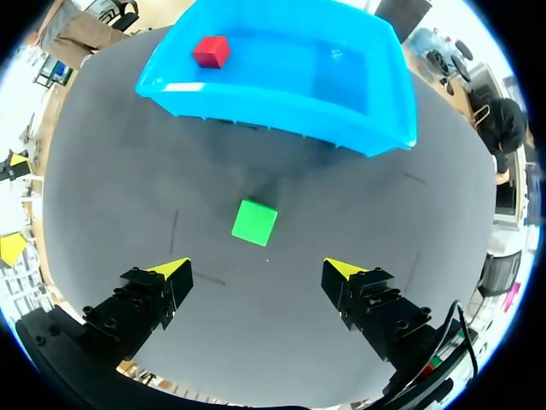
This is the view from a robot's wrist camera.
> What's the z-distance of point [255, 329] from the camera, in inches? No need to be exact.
Around 7 in.
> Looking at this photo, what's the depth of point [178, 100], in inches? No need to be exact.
Around 5 in.
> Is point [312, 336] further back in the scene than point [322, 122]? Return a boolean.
True
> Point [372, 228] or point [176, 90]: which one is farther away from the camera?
Point [372, 228].
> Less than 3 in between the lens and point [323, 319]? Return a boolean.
False
